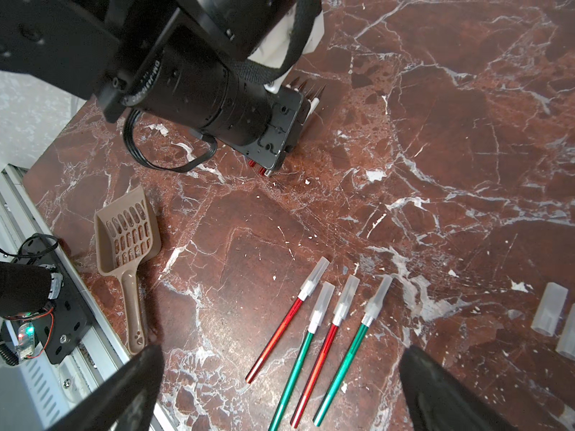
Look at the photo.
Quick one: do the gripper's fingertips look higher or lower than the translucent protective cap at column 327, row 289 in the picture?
The gripper's fingertips are lower in the picture.
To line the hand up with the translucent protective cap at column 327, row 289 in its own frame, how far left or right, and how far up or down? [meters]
Move the gripper 0.047 m right and 0.084 m down.
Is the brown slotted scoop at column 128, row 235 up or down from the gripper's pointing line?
To aim directly at the brown slotted scoop at column 128, row 235, the end effector must shift, in its own frame, down.
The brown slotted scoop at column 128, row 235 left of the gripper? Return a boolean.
true
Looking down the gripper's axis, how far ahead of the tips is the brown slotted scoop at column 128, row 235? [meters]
0.235 m ahead.
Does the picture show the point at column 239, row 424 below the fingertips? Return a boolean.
True.
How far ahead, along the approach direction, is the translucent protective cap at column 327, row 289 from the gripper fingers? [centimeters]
12.7 cm more.
